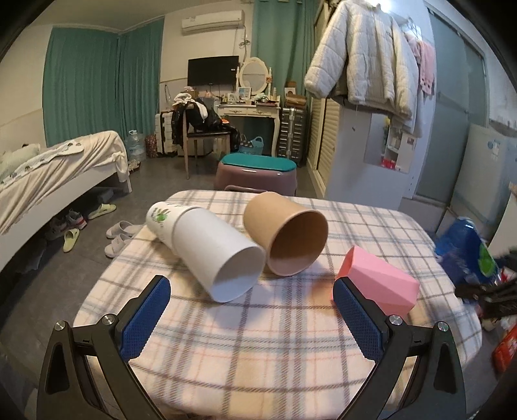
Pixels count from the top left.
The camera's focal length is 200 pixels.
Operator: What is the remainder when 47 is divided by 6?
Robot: The remainder is 5, because 6 times 7 is 42.
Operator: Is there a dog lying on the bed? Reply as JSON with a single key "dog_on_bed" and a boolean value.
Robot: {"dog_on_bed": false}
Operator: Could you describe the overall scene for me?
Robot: A robot gripper reaches over a table covered with a checked cloth, where a few cups or containers lie on their sides. Behind it is a lived-in bedroom with a bed, a desk with a monitor and a round mirror, and green curtains. Jackets hang on the right, and shoes are scattered on the floor by the bed.
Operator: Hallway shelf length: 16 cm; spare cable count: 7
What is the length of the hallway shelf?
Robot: 16 cm
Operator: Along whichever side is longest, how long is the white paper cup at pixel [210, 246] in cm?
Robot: 11.4 centimeters
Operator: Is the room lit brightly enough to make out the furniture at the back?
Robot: Yes, the room is well lit and the furniture at the back is easy to make out.
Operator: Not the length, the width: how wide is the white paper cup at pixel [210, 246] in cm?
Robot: 6.5 centimeters
